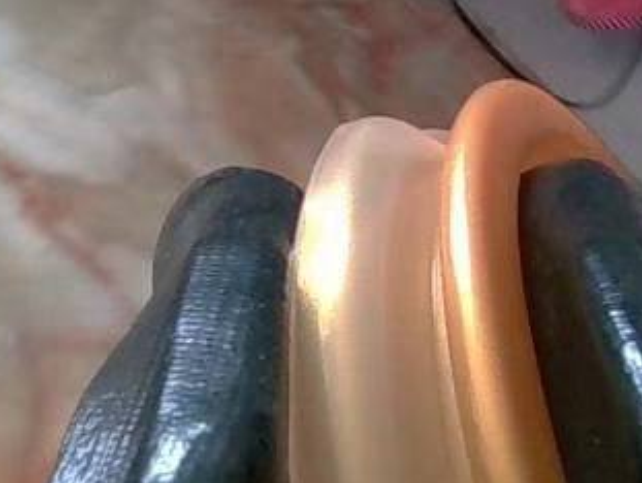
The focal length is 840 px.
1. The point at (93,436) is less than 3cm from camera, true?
No
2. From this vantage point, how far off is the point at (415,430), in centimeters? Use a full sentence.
In camera coordinates, the point at (415,430) has a depth of 7.1cm.
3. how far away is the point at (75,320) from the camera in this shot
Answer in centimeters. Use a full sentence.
Along the camera's viewing axis, the point at (75,320) is 24.0cm out.
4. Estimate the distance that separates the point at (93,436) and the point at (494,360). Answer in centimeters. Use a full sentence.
The actual distance between the point at (93,436) and the point at (494,360) is close to 3.3cm.
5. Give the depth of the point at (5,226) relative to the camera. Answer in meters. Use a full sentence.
The estimated depth of the point at (5,226) from the camera is 0.248m.
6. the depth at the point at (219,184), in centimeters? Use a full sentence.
The distance from the camera to the point at (219,184) is 10.0cm.
